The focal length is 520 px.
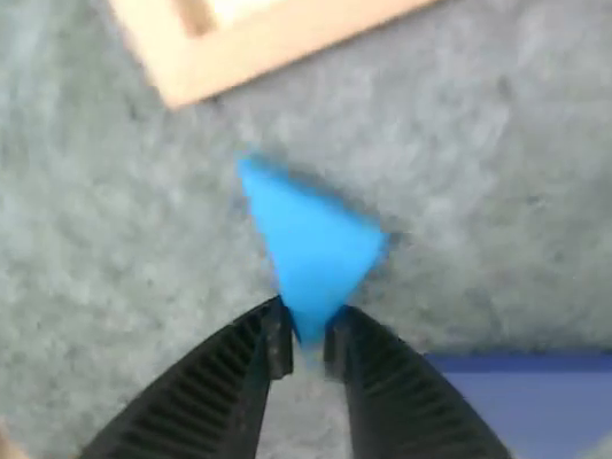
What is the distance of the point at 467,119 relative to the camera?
0.104 m

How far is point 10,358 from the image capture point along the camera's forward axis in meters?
0.133

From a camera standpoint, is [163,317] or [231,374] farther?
[163,317]

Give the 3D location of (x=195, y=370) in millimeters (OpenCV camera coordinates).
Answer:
(-21, 26, 99)

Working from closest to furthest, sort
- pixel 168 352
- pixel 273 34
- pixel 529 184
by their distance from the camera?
pixel 273 34
pixel 529 184
pixel 168 352

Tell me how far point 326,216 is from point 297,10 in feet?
0.125

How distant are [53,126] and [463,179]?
85mm

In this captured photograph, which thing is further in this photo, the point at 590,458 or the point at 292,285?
the point at 590,458

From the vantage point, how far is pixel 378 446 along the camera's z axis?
84 millimetres

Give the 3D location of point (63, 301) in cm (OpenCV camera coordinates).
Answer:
(-5.7, 1.7, 12.6)

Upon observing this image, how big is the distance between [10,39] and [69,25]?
12mm

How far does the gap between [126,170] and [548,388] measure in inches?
4.31

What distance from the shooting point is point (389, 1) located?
0.086m

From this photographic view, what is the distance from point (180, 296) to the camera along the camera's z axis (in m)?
0.125

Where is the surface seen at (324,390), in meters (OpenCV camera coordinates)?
(0.005, 0.042, 0.136)

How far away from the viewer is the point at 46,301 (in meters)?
0.126

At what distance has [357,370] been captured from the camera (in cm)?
10.1

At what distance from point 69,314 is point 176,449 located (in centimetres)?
5.9

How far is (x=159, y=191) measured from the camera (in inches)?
4.45

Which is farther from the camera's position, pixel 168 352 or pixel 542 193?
pixel 168 352

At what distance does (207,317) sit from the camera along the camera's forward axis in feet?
0.417

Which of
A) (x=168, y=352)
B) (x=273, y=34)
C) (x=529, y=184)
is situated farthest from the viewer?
(x=168, y=352)

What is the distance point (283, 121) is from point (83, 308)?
2.62 inches
